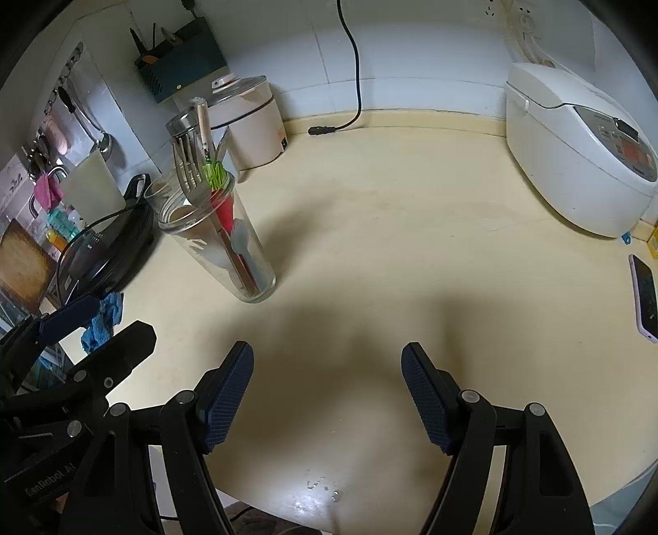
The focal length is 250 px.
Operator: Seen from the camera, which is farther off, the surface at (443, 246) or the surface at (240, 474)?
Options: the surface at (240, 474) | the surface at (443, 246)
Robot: the surface at (443, 246)
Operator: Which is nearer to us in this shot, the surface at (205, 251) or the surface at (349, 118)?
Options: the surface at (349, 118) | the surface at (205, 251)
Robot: the surface at (205, 251)
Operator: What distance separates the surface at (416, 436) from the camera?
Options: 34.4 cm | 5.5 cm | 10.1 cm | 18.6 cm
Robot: 18.6 cm
